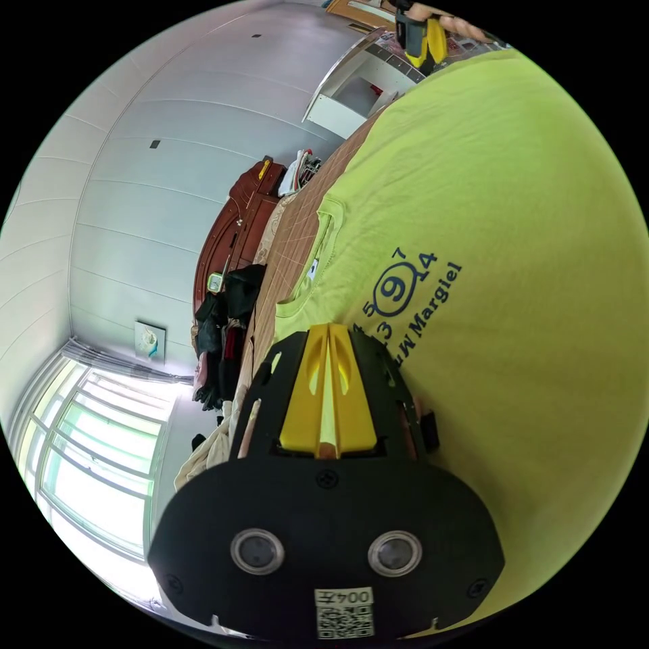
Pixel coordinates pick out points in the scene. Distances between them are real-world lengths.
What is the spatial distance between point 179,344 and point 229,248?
4.249ft

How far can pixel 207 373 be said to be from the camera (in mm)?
990

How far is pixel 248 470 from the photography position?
4.7cm

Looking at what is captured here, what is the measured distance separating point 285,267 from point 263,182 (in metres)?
1.343

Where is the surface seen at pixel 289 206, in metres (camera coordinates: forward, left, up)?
(1.018, 0.228, 0.783)

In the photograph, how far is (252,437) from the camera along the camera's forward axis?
0.202ft

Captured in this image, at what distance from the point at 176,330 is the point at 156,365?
627 millimetres

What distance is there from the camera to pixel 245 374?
662 mm

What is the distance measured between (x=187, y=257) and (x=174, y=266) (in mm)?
175

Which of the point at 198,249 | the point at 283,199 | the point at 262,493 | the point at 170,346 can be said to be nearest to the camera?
the point at 262,493

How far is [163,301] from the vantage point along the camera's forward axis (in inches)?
61.03

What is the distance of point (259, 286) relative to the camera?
1.146 meters

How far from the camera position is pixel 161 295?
1511mm

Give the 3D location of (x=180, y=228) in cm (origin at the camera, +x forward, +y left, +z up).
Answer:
(130.3, 135.2, 97.6)

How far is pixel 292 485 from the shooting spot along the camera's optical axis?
4.4cm

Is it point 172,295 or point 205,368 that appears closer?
point 205,368

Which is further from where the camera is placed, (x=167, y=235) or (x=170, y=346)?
(x=170, y=346)

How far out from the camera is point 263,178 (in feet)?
3.957

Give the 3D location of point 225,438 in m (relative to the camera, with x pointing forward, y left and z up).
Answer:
(0.435, 0.278, -0.287)

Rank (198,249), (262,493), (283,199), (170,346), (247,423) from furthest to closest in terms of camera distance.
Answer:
(170,346), (198,249), (283,199), (247,423), (262,493)

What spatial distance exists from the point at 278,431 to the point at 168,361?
8.717 ft

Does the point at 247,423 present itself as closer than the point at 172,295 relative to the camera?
Yes

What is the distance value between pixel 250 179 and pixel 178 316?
5.074ft
